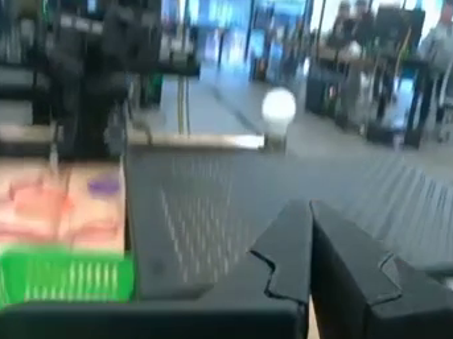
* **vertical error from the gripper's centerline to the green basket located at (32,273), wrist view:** Down 0.171 m.
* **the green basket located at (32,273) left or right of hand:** Left.
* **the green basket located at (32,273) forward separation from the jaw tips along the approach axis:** 0.197 m.
